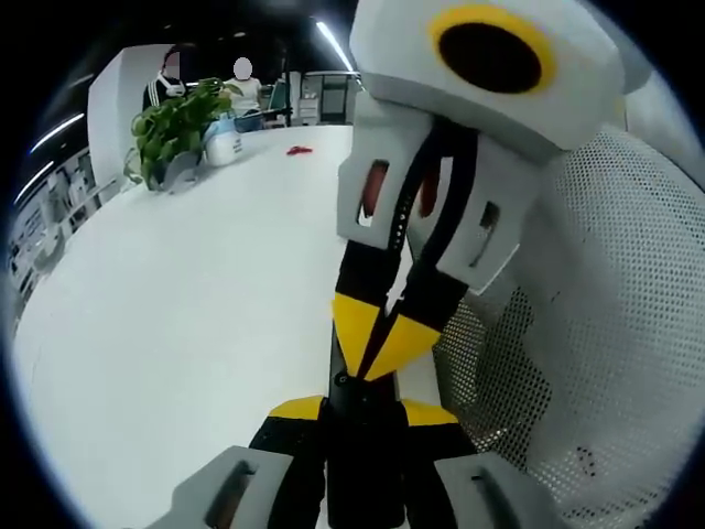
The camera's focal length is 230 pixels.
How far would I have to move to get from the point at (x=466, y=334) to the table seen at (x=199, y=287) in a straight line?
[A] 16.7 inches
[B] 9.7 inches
B
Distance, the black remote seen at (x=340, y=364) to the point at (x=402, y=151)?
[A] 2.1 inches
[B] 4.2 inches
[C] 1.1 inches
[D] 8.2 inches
B
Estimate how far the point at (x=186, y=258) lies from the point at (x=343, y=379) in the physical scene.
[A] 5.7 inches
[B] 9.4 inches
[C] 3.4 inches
B
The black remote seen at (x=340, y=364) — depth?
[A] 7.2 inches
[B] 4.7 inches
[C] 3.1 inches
B
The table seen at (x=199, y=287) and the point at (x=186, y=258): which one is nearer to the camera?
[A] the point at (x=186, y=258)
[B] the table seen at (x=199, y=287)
B
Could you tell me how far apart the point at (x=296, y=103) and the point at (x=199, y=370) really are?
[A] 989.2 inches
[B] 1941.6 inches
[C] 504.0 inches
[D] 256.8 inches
D
